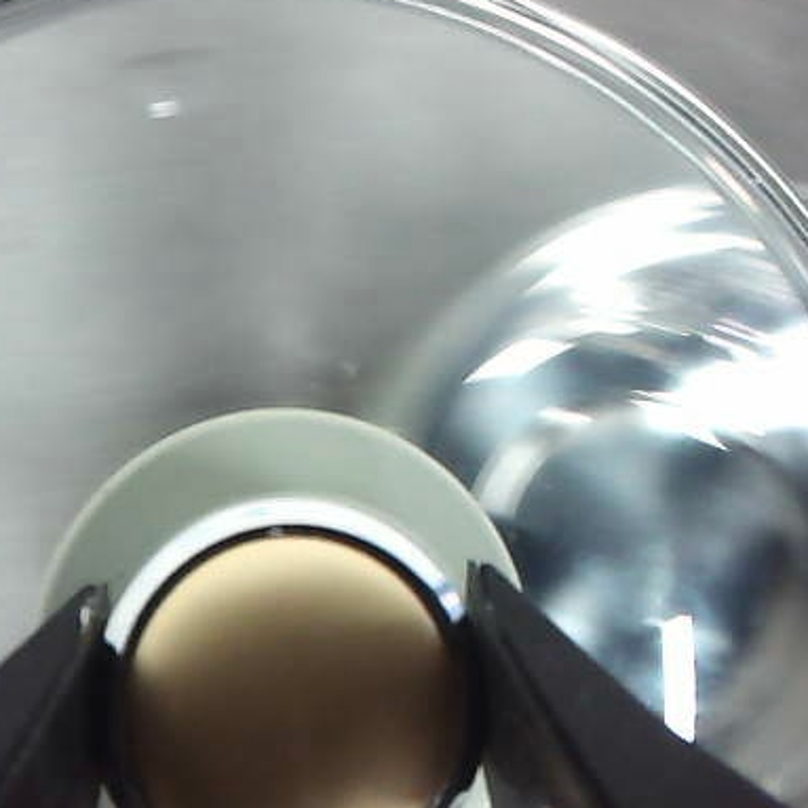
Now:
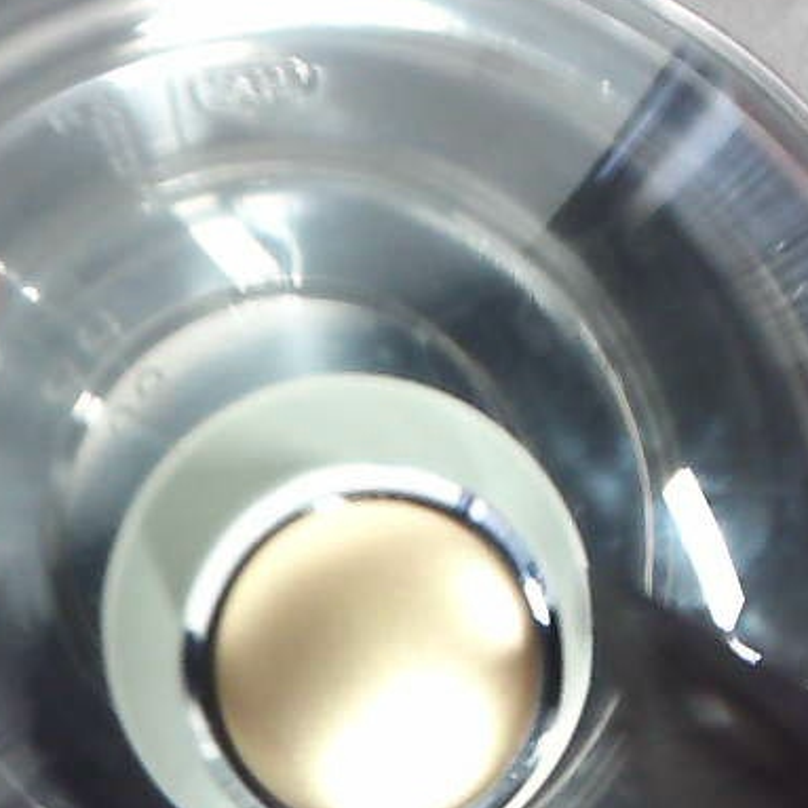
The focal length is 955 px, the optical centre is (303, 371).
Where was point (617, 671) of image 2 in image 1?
on the gripper
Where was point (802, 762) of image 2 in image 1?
on the gripper
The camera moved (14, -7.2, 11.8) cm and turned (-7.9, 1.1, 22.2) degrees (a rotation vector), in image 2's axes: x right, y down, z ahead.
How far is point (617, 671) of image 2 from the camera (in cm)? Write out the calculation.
In image 1: it moves with the camera, so can't triangulate
Estimated depth ≈ 11.9 cm
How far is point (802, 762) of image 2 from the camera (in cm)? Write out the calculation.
In image 1: it moves with the camera, so can't triangulate
Estimated depth ≈ 8.3 cm
